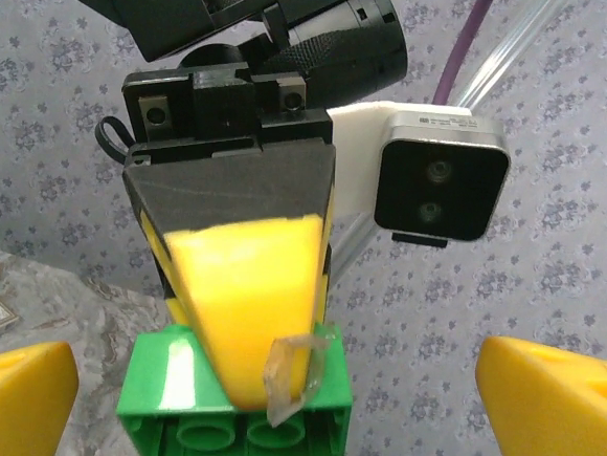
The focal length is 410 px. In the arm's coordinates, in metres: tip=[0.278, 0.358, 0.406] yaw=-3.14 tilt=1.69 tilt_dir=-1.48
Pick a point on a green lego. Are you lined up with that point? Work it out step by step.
Green lego: pixel (175, 411)
Going straight down, the gripper lands at: (278, 359)
Offset right in the image ≈ -0.016 m
Offset up in the image ≈ -0.014 m
Image right, in the arm's axes = (cos(yaw), sin(yaw)) = (cos(-3.14), sin(-3.14)) = (-1.000, -0.002)
Image up, in the arm's axes = (-sin(yaw), cos(yaw)) = (0.002, -1.000)
Move = offset right × image right + offset up × image up = -0.016 × (-1.000, -0.002) + (-0.014) × (0.002, -1.000) = (0.016, 0.014) m
New position = tip + move = (0.278, 0.358) + (0.016, 0.014) = (0.294, 0.372) m
Distance to move = √(0.016² + 0.014²) = 0.021 m
Lined up (within 0.02 m)? 0.021 ≥ 0.02, so no
